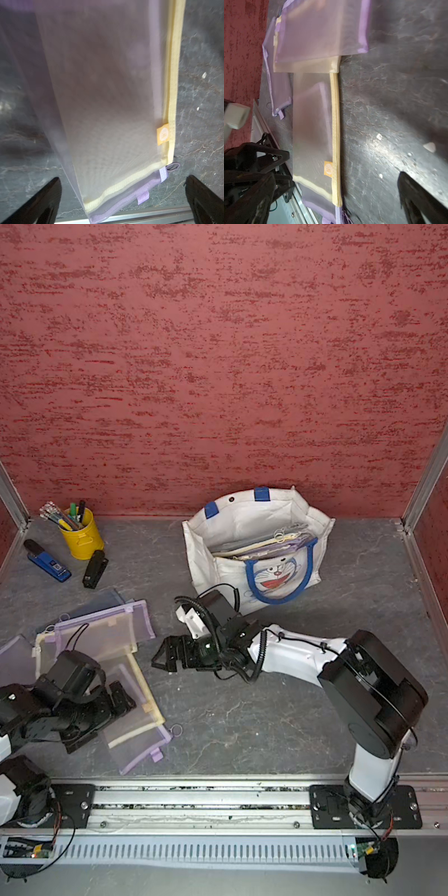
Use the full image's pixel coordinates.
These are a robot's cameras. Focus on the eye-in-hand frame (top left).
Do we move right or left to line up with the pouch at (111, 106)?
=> Hmm, left.
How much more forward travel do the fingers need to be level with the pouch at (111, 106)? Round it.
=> 5 cm.
